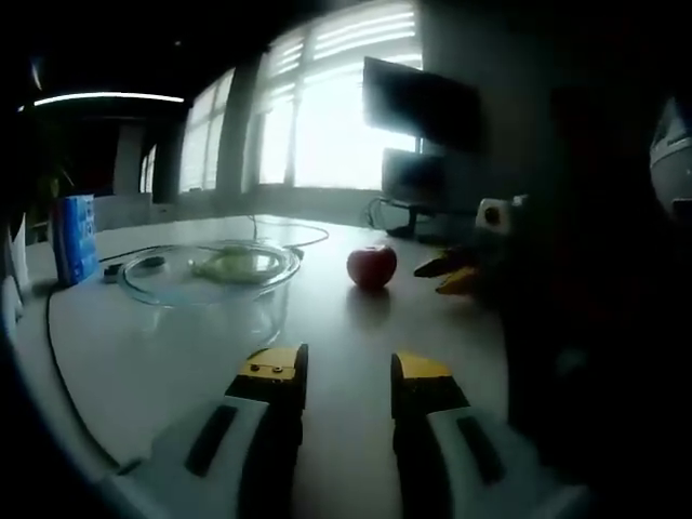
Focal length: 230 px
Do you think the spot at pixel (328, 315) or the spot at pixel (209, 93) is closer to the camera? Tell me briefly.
That would be the spot at pixel (328, 315).

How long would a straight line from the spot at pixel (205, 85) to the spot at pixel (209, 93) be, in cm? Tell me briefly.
About 40.8 centimetres.

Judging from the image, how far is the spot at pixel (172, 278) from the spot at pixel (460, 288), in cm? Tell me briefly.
I'd say 39.2 centimetres.

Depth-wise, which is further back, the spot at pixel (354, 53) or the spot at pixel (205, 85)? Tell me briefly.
The spot at pixel (205, 85).

